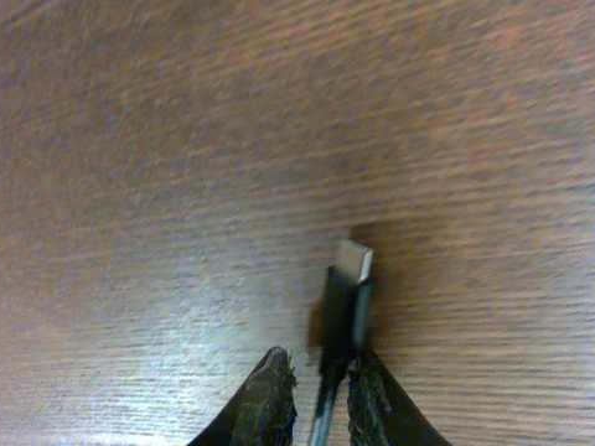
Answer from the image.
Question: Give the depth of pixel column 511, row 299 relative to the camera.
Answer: Roughly 8.0 cm

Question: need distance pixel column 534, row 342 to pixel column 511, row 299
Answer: Roughly 1.1 cm

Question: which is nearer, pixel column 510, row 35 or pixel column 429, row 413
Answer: Pixel column 510, row 35

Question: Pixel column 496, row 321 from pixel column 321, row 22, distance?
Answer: Roughly 7.1 cm

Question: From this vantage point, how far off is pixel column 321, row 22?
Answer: Roughly 7.9 cm

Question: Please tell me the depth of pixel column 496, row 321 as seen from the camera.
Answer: Roughly 8.2 cm

